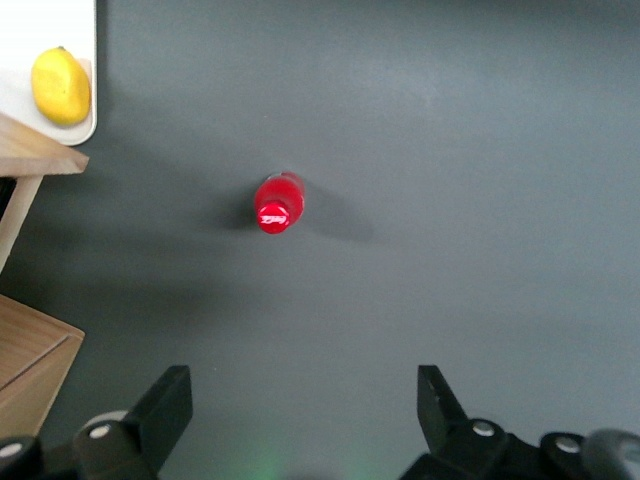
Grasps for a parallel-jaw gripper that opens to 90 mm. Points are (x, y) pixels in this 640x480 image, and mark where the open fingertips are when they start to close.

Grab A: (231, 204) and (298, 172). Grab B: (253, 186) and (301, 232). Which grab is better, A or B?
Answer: B

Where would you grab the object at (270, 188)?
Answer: [[242, 222], [308, 193]]

